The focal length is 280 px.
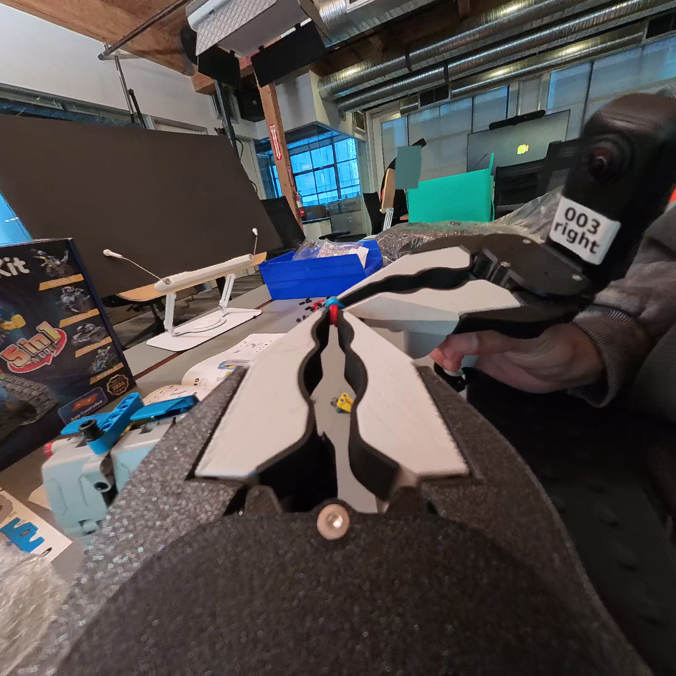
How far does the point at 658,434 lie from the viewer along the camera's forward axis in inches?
8.01

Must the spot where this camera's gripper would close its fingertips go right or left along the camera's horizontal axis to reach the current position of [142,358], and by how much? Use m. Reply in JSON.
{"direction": "left", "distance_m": 0.380}

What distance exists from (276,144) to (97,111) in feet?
7.000

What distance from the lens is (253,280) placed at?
4.817 meters

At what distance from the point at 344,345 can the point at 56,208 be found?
1.797ft

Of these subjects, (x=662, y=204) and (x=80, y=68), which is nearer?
(x=662, y=204)

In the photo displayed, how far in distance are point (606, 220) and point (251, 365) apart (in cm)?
20.2

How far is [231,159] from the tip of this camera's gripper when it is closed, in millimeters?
709

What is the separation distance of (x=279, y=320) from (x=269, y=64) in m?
0.793

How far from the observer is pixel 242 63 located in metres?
3.987

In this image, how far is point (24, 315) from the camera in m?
0.317

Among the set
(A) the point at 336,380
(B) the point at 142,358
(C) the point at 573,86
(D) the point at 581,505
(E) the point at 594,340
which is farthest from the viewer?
(C) the point at 573,86

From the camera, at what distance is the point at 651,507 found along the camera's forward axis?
160 mm

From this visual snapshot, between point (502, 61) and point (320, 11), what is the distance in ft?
11.035

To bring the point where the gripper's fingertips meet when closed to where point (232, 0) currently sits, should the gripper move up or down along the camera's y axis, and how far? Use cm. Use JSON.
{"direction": "up", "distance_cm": 72.6}

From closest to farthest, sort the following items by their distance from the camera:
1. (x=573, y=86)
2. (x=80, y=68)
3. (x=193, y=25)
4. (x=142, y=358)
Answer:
(x=142, y=358)
(x=193, y=25)
(x=80, y=68)
(x=573, y=86)

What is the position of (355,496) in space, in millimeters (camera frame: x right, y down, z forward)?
(13, 121, 217)

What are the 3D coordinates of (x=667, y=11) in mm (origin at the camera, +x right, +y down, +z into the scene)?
(4448, -4406, 3826)

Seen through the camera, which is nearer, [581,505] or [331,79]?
[581,505]

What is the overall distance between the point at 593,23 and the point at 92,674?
6.692 metres

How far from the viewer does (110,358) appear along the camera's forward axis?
1.338 feet

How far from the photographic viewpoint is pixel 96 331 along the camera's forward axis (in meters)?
0.387

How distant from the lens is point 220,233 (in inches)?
23.81

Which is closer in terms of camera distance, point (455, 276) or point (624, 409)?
point (455, 276)

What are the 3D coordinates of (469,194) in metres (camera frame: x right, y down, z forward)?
(0.628, -0.685, 1.354)

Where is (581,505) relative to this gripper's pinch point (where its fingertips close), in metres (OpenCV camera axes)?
(0.142, 0.112, 0.014)

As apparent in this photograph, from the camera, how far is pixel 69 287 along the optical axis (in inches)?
13.99
